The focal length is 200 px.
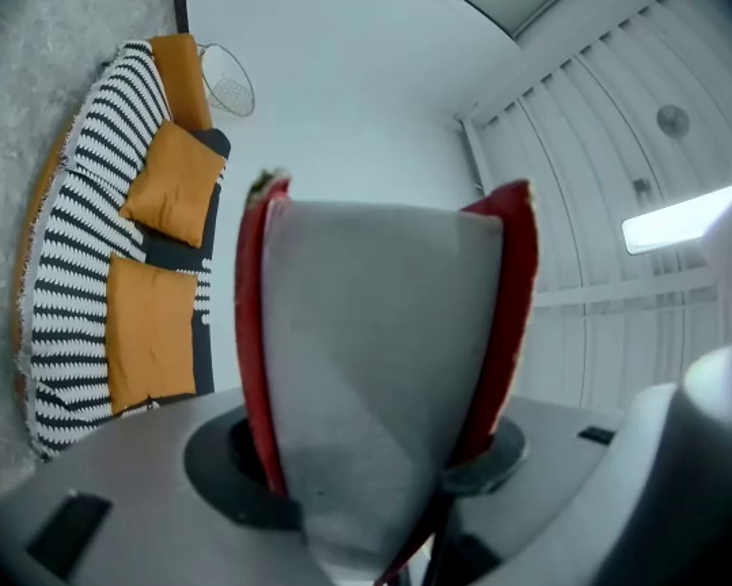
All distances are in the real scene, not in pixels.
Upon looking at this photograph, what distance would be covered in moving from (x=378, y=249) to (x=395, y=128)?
1907 mm

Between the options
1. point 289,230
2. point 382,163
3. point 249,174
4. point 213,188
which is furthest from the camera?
point 382,163

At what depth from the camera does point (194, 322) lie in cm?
75.6

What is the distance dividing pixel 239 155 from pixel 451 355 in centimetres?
140.9

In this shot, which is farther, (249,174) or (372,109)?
(372,109)

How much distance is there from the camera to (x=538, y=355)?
1340 mm

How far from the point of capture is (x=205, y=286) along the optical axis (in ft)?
2.702

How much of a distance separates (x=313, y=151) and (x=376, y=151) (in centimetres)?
47.7

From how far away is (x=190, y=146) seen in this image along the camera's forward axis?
60.2cm

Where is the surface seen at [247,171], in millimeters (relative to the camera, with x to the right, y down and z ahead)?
(-673, -681, 947)

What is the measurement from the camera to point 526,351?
1.426 m

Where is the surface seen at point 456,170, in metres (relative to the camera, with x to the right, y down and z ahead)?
(0.851, -1.122, 1.613)

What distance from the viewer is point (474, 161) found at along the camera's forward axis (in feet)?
5.686

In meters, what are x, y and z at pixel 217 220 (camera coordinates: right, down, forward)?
(-0.770, -0.365, 0.881)

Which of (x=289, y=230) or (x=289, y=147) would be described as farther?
(x=289, y=147)

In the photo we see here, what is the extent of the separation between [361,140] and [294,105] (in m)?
0.560

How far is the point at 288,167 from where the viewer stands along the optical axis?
1.045m

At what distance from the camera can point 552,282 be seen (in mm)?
1230

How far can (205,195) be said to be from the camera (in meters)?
0.717

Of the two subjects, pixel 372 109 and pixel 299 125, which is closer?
pixel 299 125

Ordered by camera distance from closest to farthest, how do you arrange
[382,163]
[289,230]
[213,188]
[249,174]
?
[289,230]
[213,188]
[249,174]
[382,163]

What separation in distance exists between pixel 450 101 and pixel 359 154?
123.7cm

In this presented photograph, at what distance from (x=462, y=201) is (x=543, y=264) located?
84.8 centimetres
